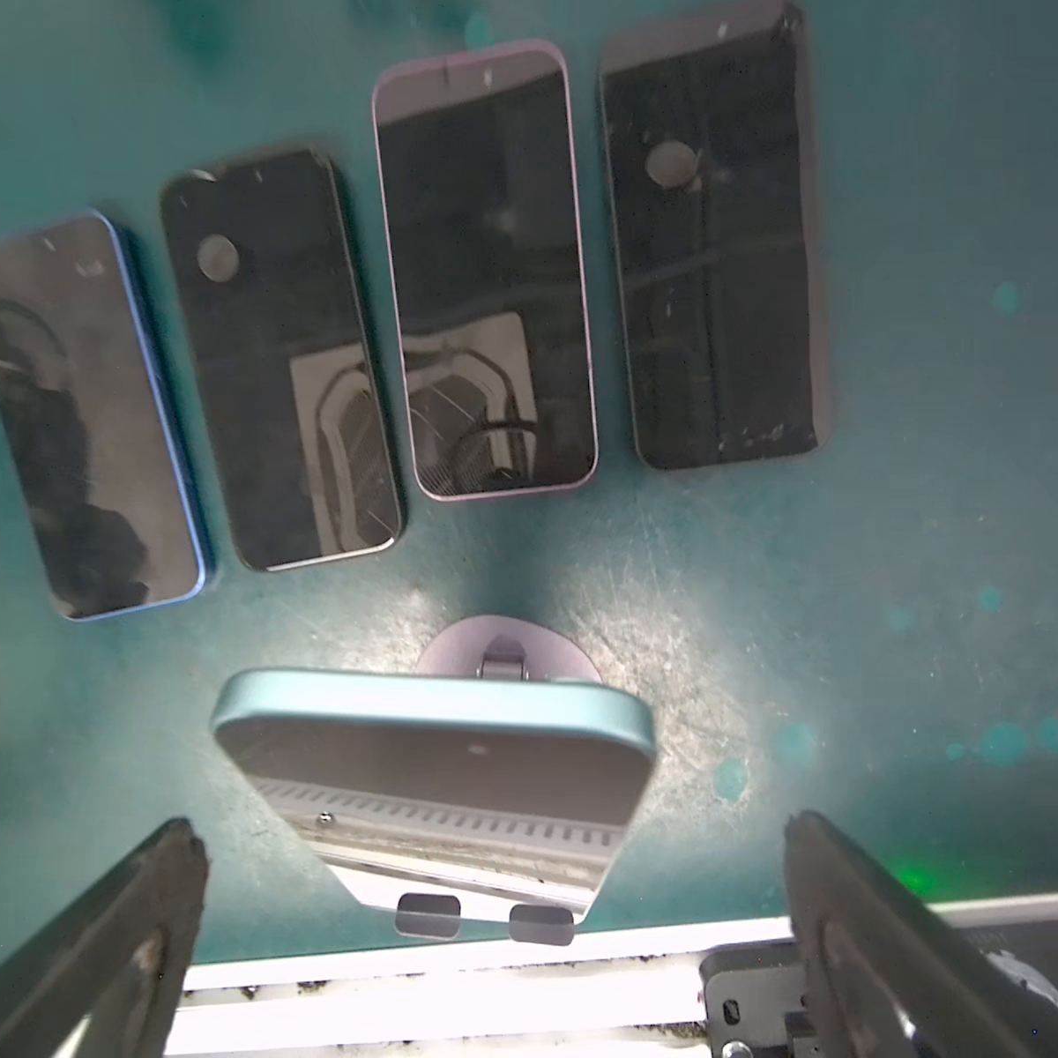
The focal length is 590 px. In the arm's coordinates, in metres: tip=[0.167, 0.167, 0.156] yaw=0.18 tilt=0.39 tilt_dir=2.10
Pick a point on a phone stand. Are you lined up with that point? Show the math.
Phone stand: pixel (504, 646)
Spot straight below the gripper: (534, 610)
Gap right in the image ≈ -0.012 m
Gap up in the image ≈ -0.014 m
Image right, in the arm's axes = (cos(yaw), sin(yaw)) = (cos(0.18), sin(0.18)) = (0.984, 0.179)
Image up, in the arm's axes = (-sin(yaw), cos(yaw)) = (-0.179, 0.984)
Move = gap right × image right + gap up × image up = -0.012 × (0.984, 0.179) + (-0.014) × (-0.179, 0.984) = (-0.009, -0.016) m
New position = tip + move = (0.167, 0.167) + (-0.009, -0.016) = (0.158, 0.151) m
Distance to move = √((-0.009)² + (-0.016)²) = 0.018 m
Lined up (within 0.02 m)? 0.018 < 0.02, so yes
